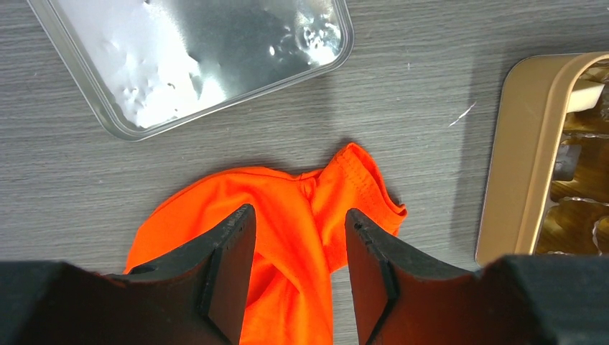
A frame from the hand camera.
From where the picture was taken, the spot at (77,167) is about 0.239 metres away.
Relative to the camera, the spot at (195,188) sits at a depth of 0.231 metres.
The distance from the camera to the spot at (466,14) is 0.208 metres.
